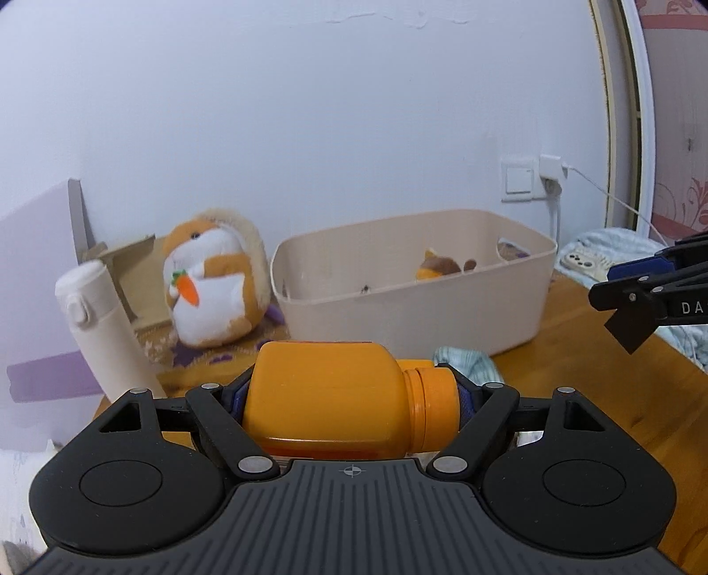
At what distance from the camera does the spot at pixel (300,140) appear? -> 0.492 m from the camera.
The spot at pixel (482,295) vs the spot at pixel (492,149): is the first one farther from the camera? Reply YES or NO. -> NO
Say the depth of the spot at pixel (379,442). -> Approximately 0.093 m.
